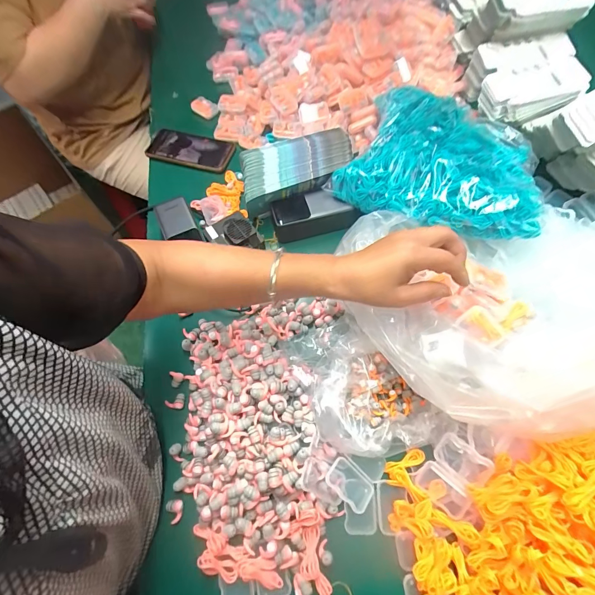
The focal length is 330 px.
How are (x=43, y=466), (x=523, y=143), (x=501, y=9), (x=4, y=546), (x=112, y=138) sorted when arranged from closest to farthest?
(x=4, y=546) < (x=43, y=466) < (x=523, y=143) < (x=501, y=9) < (x=112, y=138)

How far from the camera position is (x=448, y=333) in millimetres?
347

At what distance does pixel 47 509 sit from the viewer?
0.719ft

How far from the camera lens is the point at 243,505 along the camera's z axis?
0.371 meters

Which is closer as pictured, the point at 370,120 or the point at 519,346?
the point at 519,346

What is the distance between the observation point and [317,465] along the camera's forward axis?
399mm

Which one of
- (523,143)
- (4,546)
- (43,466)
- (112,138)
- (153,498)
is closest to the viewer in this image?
(4,546)

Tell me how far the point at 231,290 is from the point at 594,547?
1.342ft

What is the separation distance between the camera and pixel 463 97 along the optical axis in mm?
664

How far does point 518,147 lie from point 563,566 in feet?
1.785

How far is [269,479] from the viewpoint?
366mm

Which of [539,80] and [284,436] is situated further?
[539,80]

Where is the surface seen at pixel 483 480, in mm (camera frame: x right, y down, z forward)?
(198, 195, 353)

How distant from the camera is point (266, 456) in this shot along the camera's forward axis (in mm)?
385

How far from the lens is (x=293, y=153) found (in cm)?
52.8

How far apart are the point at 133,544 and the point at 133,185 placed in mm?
880

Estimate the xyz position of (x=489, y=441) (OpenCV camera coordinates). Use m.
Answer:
(0.221, 0.166, 0.383)

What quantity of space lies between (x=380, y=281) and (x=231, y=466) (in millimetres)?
268

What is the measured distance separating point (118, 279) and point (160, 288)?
0.058 meters

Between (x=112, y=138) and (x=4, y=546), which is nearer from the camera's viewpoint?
(x=4, y=546)

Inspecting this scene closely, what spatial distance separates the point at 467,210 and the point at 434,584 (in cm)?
43.2

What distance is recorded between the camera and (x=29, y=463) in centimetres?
20.8

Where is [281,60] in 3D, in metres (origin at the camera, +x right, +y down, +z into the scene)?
(-0.031, -0.470, 0.661)
